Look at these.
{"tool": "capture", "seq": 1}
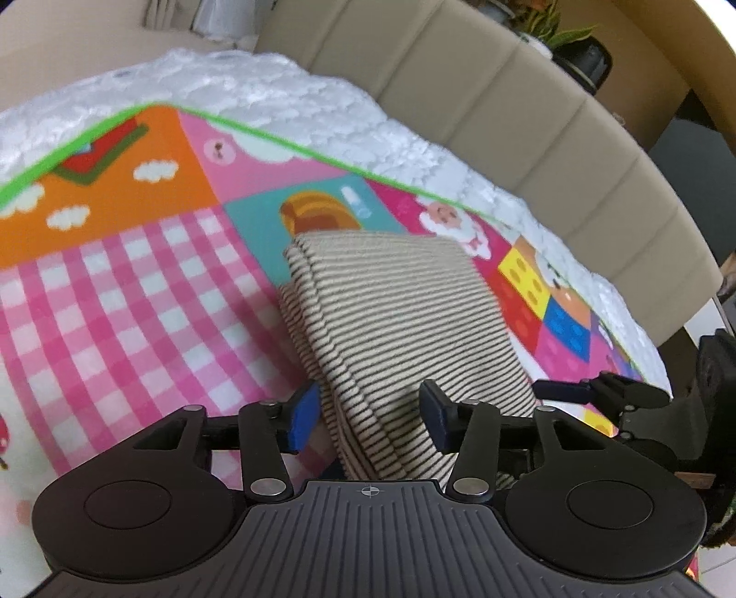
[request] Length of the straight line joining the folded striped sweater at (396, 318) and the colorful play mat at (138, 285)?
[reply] roughly 155 mm
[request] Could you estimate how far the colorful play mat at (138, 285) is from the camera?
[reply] roughly 177 mm
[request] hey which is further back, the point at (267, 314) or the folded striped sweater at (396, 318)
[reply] the point at (267, 314)
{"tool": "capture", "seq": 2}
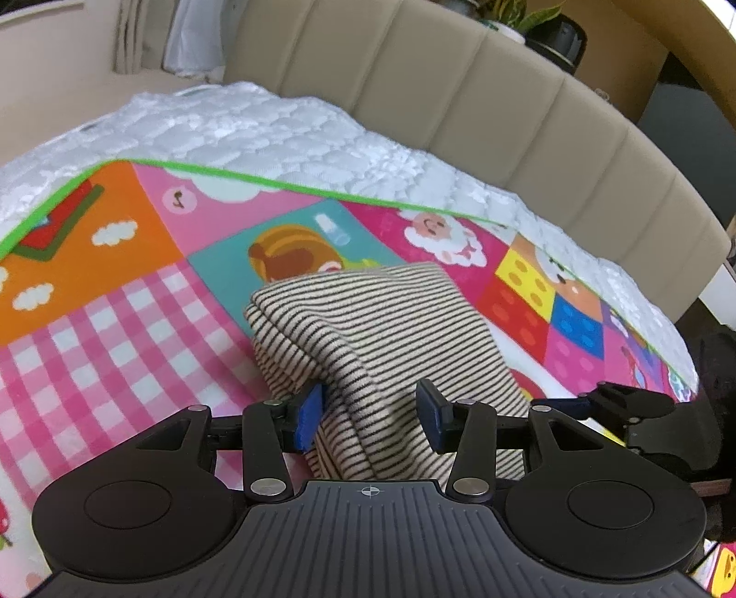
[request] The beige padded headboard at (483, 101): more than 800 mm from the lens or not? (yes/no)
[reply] no
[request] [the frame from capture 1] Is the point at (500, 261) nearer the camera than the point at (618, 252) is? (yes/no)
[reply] yes
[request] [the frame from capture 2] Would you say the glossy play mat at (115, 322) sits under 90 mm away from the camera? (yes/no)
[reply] no
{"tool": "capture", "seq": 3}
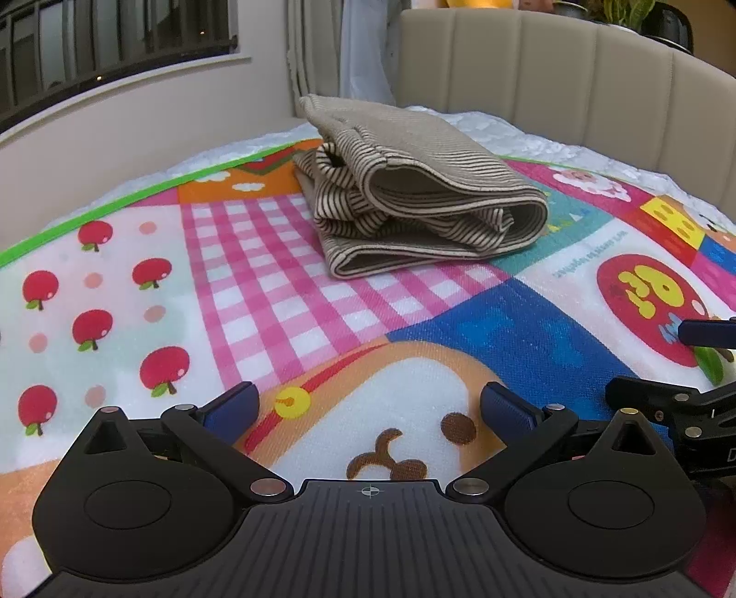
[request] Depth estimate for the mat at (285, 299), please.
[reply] roughly 214 mm
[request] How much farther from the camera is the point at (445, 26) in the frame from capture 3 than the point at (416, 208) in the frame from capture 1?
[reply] 256 mm
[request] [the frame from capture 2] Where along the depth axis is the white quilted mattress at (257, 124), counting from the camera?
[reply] roughly 503 mm
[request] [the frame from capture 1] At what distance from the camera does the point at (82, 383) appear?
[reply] roughly 130 mm
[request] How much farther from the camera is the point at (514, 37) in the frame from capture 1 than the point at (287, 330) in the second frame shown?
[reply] 393 mm
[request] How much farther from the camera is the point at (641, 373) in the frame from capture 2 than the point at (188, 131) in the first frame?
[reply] 168 mm
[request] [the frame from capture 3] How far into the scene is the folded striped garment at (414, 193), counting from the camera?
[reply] roughly 201 mm
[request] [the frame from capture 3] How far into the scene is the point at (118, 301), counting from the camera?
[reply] roughly 202 mm
